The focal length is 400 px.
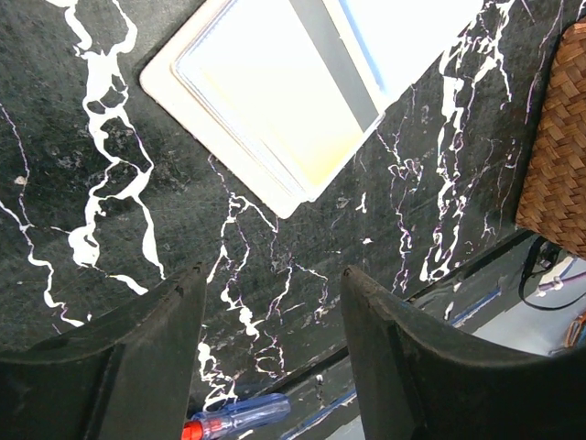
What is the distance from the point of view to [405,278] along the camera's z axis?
1.088 ft

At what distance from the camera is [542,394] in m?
0.043

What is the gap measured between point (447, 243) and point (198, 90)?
0.867 feet

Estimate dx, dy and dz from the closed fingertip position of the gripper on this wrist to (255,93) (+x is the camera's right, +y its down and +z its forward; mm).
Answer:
(-6, -68, 6)

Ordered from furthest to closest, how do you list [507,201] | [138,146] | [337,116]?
[507,201]
[337,116]
[138,146]

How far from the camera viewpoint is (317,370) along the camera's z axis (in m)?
0.332

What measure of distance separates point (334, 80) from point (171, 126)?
2.85 inches

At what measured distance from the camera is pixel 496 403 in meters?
0.050

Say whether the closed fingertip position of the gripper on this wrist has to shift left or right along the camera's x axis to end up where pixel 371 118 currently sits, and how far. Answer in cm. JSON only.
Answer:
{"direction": "right", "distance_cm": 4.7}

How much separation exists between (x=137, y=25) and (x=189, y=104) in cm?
3.2

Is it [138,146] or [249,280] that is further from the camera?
[249,280]

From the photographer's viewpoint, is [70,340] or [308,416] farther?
[308,416]

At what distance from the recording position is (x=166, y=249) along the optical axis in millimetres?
188

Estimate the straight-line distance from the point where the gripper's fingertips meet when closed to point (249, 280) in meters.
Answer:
0.084

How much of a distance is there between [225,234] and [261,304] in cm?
6.5

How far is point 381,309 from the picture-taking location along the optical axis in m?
0.099

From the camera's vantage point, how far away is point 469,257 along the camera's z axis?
378 millimetres

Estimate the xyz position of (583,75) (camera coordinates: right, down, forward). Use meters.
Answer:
(0.195, -0.097, 0.271)

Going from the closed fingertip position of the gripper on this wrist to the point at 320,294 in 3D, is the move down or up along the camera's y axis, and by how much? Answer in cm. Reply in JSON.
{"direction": "down", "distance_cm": 3.3}

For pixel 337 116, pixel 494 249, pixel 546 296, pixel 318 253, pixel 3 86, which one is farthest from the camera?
pixel 546 296

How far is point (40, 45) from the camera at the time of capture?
12.2cm

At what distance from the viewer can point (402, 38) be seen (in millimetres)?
190

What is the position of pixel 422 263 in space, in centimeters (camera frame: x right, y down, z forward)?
(10.8, 3.6, 33.4)

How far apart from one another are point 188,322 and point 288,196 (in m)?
0.098

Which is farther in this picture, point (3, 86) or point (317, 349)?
point (317, 349)

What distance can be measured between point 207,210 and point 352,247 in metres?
0.116

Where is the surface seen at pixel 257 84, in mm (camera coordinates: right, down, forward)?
(-14, -52, 154)
